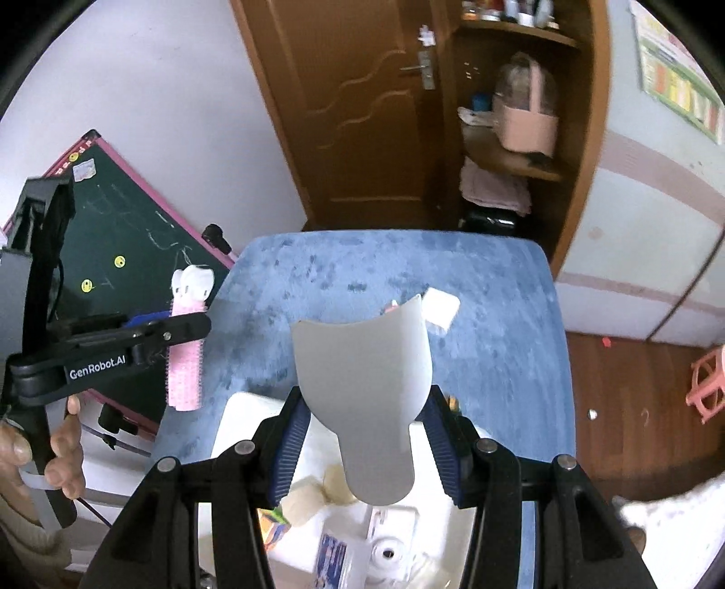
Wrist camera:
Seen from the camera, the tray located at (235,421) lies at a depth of 30.2 cm.
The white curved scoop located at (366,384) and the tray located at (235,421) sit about 28.5 cm from each other.
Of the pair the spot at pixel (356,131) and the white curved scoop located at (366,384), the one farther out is the spot at pixel (356,131).
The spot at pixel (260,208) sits 118.8 cm from the camera.
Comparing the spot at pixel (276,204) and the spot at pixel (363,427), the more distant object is the spot at pixel (276,204).
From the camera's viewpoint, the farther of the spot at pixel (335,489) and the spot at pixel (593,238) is the spot at pixel (593,238).
